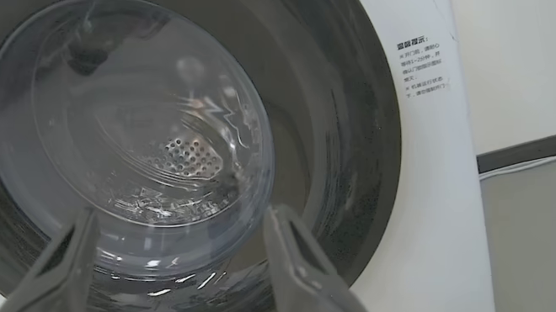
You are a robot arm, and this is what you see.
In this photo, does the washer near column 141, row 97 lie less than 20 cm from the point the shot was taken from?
Nope.
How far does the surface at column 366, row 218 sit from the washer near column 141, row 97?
23.7 cm.
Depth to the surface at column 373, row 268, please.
44.8 cm.
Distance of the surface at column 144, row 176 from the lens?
43.7 cm.
